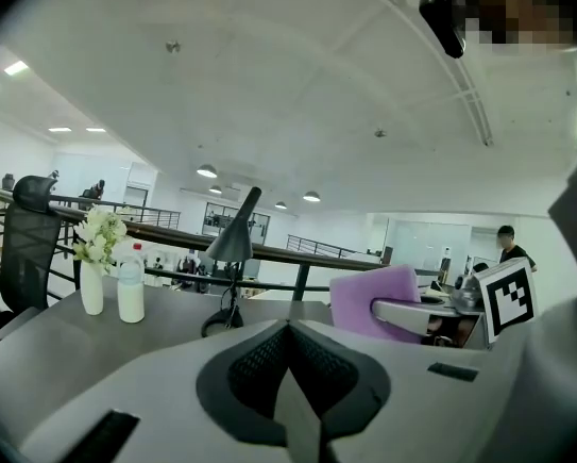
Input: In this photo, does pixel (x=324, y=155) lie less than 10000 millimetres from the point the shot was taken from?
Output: yes
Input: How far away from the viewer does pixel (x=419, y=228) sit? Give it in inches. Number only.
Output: 153.2
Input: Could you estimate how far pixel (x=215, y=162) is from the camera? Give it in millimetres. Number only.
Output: 4658
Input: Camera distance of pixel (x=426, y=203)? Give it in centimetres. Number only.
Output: 256.7
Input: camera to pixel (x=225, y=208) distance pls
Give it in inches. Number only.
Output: 268.9
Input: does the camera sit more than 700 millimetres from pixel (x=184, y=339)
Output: no
